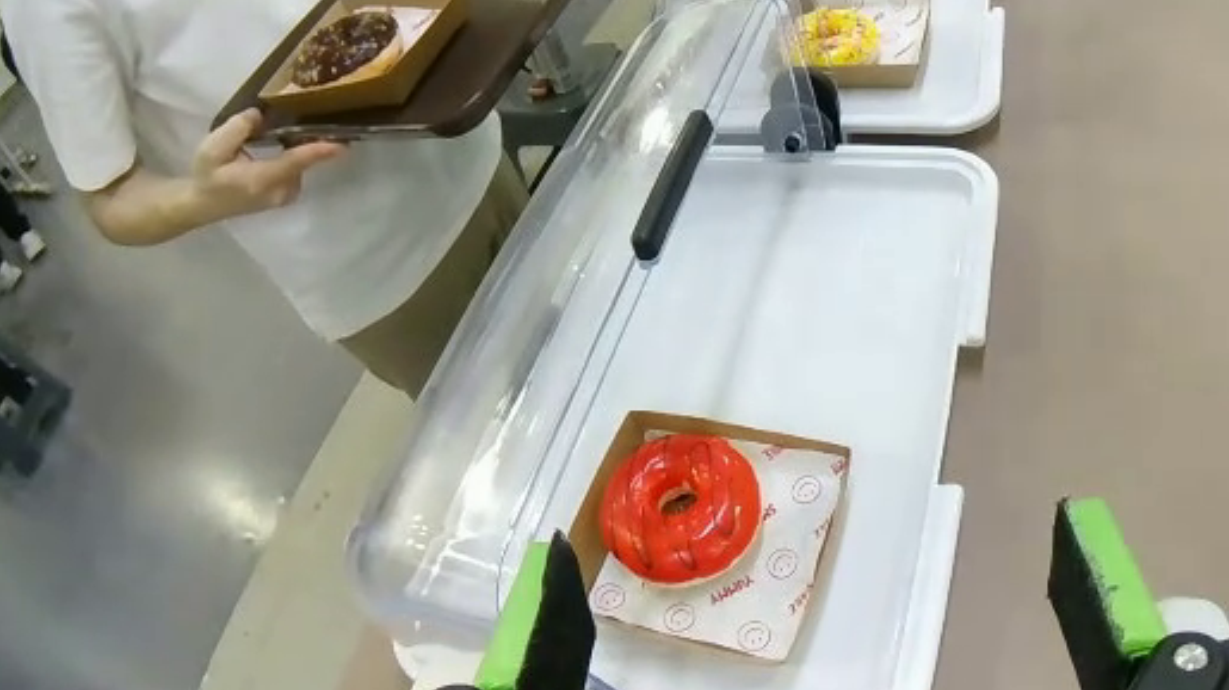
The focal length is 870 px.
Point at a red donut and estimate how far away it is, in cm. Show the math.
Location: (681, 509)
Opposite edges: (602, 509), (760, 509)
Size in the image = 760 - 602 = 158 px
Actual size ≈ 8.9 cm
Depth = focal length * actual size / size in the image = 870 * 8.9 / 158 = 49.0 cm
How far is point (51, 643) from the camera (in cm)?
152.1
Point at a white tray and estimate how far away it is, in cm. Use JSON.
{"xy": [829, 275], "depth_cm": 60.4}
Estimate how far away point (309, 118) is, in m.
0.551
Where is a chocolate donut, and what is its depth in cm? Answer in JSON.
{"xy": [351, 39], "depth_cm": 56.9}
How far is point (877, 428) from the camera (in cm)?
51.5
